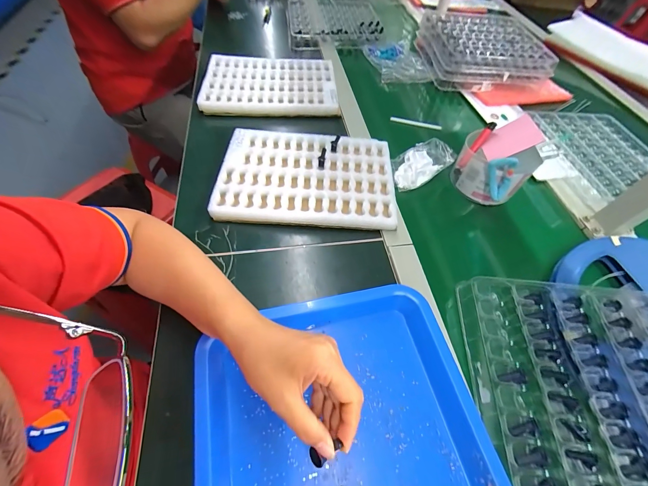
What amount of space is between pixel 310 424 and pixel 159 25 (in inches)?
34.91

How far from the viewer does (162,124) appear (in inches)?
33.76

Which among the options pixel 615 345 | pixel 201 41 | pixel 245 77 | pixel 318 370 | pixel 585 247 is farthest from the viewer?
pixel 201 41

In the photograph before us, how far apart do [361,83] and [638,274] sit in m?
0.792

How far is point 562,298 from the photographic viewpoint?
362 millimetres

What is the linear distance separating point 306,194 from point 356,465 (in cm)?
33.5

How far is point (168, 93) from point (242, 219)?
2.374 feet

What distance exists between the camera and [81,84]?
0.770 metres

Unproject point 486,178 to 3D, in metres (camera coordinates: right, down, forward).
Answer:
(0.253, -0.101, 0.454)

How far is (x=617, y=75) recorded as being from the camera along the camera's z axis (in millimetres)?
742

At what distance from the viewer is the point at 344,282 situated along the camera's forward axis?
15.72 inches

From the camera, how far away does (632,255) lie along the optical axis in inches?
16.84

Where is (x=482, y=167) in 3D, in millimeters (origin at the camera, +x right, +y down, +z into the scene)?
(246, -118, 451)

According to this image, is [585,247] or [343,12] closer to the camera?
[585,247]

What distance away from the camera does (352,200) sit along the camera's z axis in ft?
1.441

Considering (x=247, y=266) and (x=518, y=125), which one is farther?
(x=518, y=125)

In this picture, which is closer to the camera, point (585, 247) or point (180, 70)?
point (585, 247)

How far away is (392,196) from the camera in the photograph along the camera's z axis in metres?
0.448

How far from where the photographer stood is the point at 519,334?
0.340 metres

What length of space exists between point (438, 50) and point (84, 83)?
36.47 inches

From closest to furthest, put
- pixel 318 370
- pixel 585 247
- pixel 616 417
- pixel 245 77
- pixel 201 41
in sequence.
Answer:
pixel 318 370 → pixel 616 417 → pixel 585 247 → pixel 245 77 → pixel 201 41

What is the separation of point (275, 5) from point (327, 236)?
0.941m

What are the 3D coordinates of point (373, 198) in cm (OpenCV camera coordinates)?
(7.6, -6.7, 44.4)
